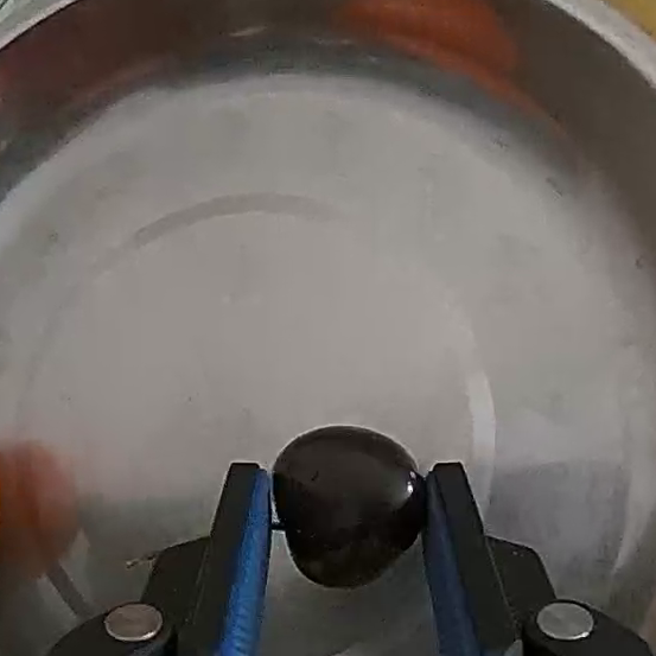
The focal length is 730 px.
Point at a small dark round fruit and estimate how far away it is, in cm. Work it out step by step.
Pixel: (345, 488)
Opposite edges: (326, 427), (376, 576)
Span in pixels = sqrt((376 - 326)^2 + (576 - 427)^2) = 157 px
True span: about 2.6 cm
Depth = focal length * true span / span in pixels = 730 * 2.6 / 157 = 12.1 cm
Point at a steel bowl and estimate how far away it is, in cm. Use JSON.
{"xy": [260, 183], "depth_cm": 17.0}
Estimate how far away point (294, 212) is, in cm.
16.7
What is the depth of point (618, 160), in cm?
13.6
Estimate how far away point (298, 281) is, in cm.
16.2
